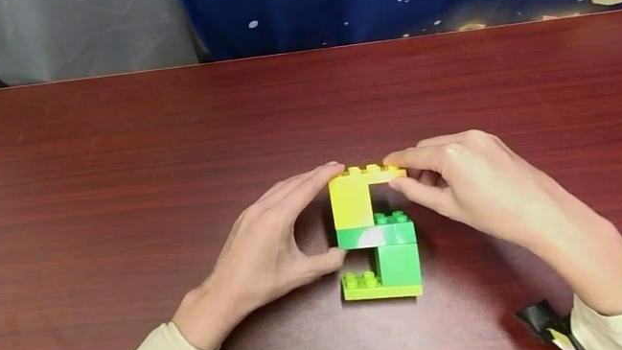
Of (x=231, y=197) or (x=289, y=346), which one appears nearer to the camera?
(x=289, y=346)

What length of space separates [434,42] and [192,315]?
1.442 feet

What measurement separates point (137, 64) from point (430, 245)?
16.29 inches

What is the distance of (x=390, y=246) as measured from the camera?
0.39 meters

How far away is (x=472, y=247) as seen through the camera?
0.43 m

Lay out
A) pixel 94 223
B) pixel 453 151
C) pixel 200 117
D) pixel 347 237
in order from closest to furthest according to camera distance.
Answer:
pixel 453 151, pixel 347 237, pixel 94 223, pixel 200 117

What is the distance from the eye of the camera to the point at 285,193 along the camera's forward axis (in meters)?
0.36

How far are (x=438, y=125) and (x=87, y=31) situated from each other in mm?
410

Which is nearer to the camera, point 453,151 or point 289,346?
point 453,151

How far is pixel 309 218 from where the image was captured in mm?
441

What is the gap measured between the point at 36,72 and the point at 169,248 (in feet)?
1.12

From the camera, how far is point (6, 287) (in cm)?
43.3

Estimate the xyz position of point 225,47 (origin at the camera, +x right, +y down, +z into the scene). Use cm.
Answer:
(-10.6, -17.7, 54.4)

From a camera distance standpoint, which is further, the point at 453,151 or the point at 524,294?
the point at 524,294

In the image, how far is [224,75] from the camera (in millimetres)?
548

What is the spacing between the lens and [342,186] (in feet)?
1.23

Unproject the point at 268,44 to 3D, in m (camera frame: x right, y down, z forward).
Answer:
(-0.052, -0.181, 0.549)

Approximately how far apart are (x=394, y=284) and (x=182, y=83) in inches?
14.02

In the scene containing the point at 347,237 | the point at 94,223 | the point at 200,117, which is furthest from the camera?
the point at 200,117

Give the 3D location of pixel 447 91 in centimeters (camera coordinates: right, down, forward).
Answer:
(15.1, -10.5, 51.7)

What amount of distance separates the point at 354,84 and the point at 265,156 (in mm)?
144

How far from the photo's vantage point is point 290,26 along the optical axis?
1.710ft

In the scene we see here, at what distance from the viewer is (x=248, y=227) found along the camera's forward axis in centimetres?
34.7
